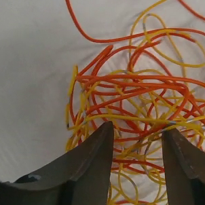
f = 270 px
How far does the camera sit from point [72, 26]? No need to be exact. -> 18 centimeters, roughly.
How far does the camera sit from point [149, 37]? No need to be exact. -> 18 centimeters, roughly.
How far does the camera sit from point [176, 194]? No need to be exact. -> 9 centimeters, roughly.
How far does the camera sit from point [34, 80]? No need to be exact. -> 18 centimeters, roughly.
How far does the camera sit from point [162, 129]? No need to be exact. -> 14 centimeters, roughly.
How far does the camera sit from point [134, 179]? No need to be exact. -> 19 centimeters, roughly.
